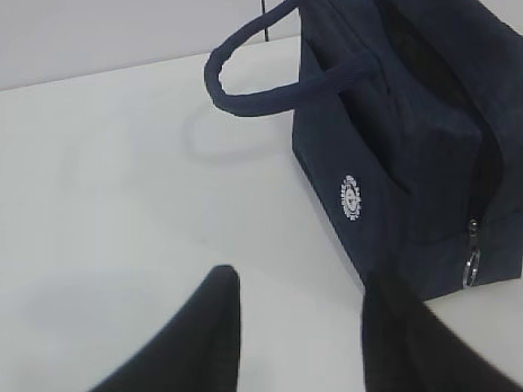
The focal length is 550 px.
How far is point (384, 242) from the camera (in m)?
0.392
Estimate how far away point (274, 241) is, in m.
0.488
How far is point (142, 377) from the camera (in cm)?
7.6
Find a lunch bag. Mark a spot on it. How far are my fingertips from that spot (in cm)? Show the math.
Where the fingertips would meet: at (302, 322), depth ≈ 12.0 cm
Lunch bag: at (425, 132), depth ≈ 33.1 cm
Ahead = object depth - fingertip depth = 33.1 - 12.0 = 21.1 cm
Right of the fingertips ≈ 7.8 cm
Down from the fingertips ≈ -5.1 cm
Straight-line distance = √(ahead² + right² + down²) = √(21.1² + 7.8² + (-5.1)²) = 23.1 cm
